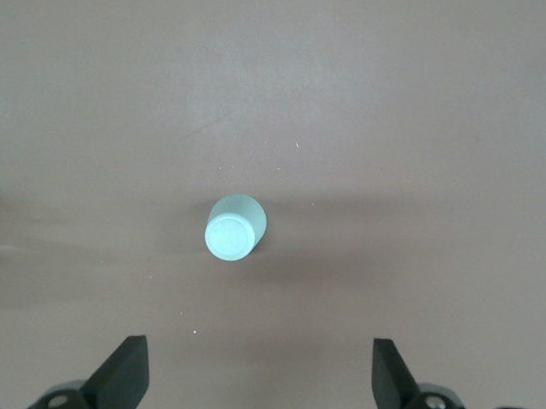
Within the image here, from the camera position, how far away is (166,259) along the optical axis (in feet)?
1.726

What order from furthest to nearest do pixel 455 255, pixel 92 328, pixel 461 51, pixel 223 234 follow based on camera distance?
1. pixel 92 328
2. pixel 455 255
3. pixel 461 51
4. pixel 223 234

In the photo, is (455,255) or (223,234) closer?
(223,234)

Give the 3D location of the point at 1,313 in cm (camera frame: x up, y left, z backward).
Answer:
(-15.3, 38.2, -54.7)

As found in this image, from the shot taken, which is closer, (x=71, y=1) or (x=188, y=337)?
(x=71, y=1)

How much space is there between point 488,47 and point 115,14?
1.518ft

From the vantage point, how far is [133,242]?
52.3 centimetres

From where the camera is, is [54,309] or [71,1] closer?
[71,1]

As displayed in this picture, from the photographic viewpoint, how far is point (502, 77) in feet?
1.542

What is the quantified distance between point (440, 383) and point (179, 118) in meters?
0.532

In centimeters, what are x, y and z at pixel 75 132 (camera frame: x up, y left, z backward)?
(9.3, 25.3, -49.8)

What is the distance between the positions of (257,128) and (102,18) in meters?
0.228

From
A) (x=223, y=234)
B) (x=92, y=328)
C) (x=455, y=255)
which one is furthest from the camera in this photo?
(x=92, y=328)

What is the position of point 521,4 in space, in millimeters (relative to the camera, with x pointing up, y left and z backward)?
(247, -306, -454)

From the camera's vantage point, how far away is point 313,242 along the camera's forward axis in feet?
1.695

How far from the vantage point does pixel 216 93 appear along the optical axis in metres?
0.485

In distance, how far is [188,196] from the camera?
510mm

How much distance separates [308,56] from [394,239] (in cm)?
26.5

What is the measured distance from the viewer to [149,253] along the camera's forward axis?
52.5 cm

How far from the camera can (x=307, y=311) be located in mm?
535

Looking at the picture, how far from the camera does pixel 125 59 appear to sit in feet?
1.575

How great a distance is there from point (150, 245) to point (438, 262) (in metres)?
0.397

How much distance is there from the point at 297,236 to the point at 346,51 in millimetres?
245
